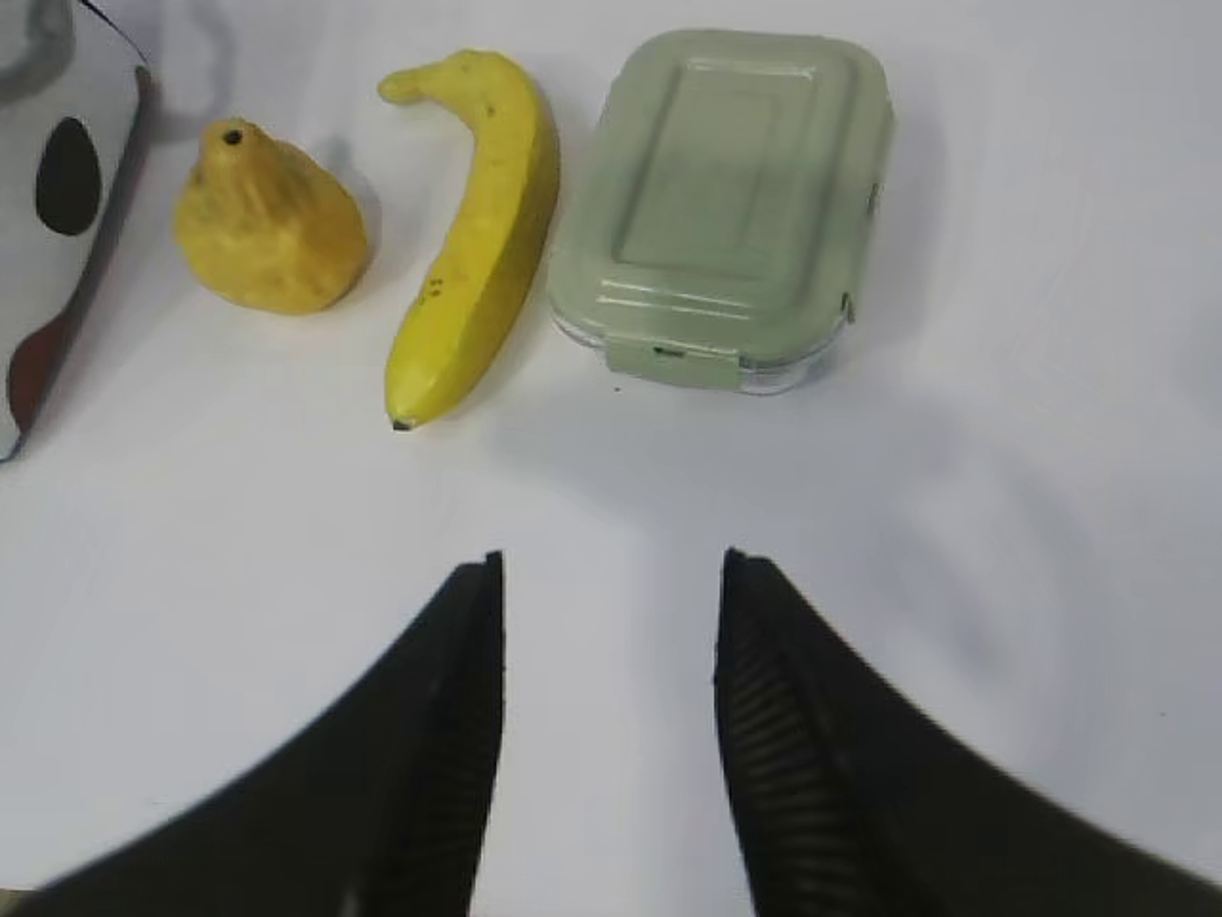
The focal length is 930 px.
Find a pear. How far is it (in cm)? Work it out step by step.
Pixel: (270, 228)
Endpoints: (235, 302), (308, 153)
Apparent size = √((308 − 235)² + (302 − 153)²) = 166 px
Physical size ≈ 6.6 cm
Distance from the camera = focal length × physical size ÷ apparent size = 930 × 6.6 ÷ 166 = 37.0 cm
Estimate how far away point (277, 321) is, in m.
0.405
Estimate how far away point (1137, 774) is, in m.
0.273
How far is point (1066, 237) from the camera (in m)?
0.360
